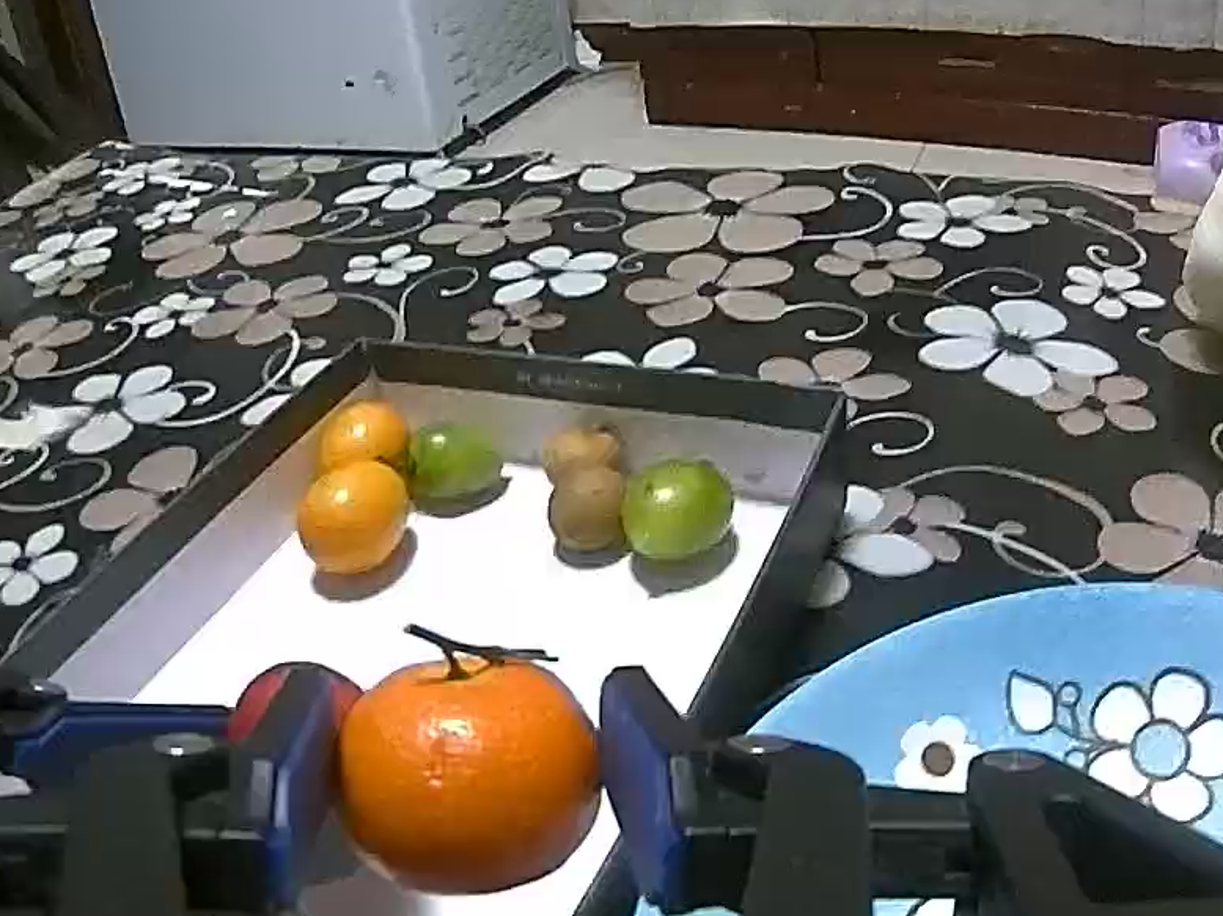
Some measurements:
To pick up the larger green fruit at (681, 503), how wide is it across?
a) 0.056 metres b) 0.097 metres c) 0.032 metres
c) 0.032 metres
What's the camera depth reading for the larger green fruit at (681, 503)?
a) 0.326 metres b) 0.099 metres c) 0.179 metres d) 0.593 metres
a) 0.326 metres
